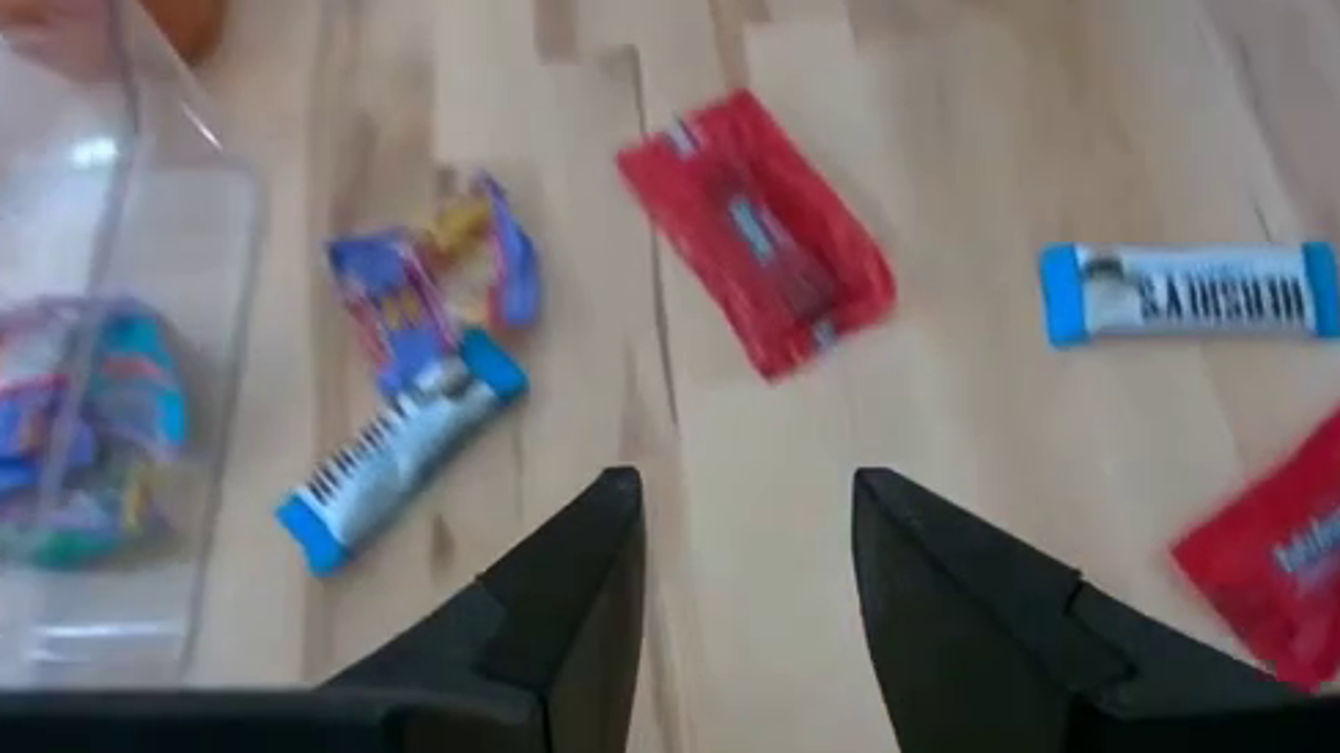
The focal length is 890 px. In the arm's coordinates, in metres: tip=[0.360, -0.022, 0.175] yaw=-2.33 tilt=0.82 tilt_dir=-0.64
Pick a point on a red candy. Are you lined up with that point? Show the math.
Red candy: at (759, 259)
Going straight down, the gripper lands at: (785, 675)
Offset right in the picture ≈ -0.001 m
Offset up in the picture ≈ 0.139 m
Picture right, in the arm's axes = (cos(yaw), sin(yaw)) = (cos(-2.33), sin(-2.33)) = (-0.688, -0.725)
Picture up, in the arm's axes = (-sin(yaw), cos(yaw)) = (0.725, -0.688)
Move = offset right * picture right + offset up * picture up = -0.001 * (-0.688, -0.725) + 0.139 * (0.725, -0.688) = (0.101, -0.095) m
Goal = tip + move = (0.360, -0.022) + (0.101, -0.095) = (0.461, -0.117) m
Distance to move = sqrt(0.101^2 + (-0.095)^2) = 0.139 m
Lined up (within 0.02 m)? 0.139 >= 0.02, so no
